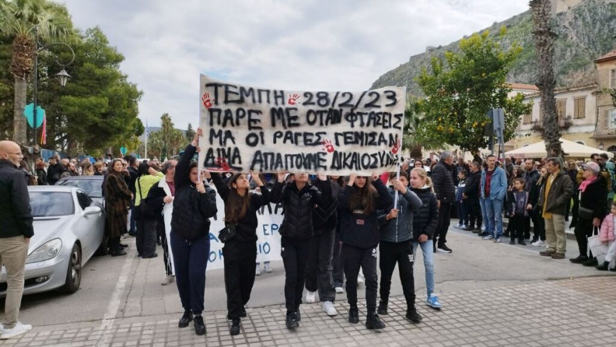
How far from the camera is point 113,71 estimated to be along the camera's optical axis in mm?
34750

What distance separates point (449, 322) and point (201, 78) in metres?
3.87

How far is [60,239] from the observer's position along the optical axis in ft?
19.7

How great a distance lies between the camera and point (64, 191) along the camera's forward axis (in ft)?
24.7

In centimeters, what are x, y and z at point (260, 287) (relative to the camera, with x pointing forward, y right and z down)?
(648, -69, 166)

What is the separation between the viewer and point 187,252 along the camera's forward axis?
4.88 metres

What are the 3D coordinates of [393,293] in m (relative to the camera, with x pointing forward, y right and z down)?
(6.17, 1.19, 1.66)

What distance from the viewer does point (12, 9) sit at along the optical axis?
53.6ft

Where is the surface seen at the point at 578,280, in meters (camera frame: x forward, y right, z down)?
(7.02, 4.25, 1.68)

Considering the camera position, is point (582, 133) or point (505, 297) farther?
point (582, 133)

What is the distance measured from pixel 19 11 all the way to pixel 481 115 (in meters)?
19.0

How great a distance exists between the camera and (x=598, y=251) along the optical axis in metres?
7.78

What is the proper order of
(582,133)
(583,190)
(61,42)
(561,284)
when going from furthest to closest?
1. (582,133)
2. (61,42)
3. (583,190)
4. (561,284)

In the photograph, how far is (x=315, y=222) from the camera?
5391 millimetres

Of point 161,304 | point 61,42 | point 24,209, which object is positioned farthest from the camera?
point 61,42

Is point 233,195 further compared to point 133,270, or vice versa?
point 133,270

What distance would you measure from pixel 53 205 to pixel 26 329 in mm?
2723

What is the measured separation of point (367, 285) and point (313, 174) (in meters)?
1.38

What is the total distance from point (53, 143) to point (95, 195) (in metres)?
29.0

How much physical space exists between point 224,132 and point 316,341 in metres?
2.39

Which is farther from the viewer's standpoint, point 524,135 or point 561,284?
point 524,135

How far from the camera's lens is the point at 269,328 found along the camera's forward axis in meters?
4.90

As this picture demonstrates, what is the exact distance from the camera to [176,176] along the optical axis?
16.2 feet
